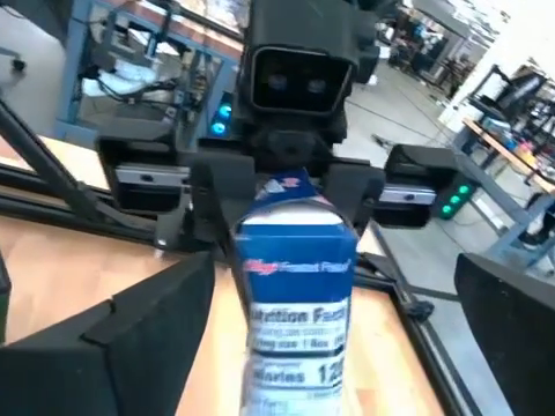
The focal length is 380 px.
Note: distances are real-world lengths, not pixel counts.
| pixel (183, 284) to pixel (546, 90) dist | 4701 mm |
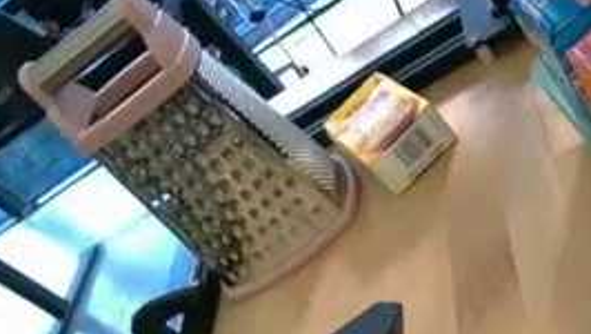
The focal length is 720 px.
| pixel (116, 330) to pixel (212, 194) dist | 2423 mm |
